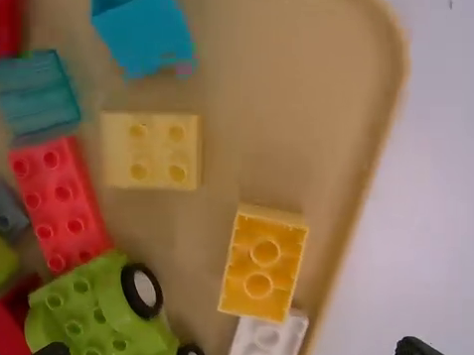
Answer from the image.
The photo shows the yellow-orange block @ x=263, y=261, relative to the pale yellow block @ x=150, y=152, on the right.
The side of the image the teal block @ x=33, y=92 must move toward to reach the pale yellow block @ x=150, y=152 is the right.
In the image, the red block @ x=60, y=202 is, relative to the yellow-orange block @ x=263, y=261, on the left.
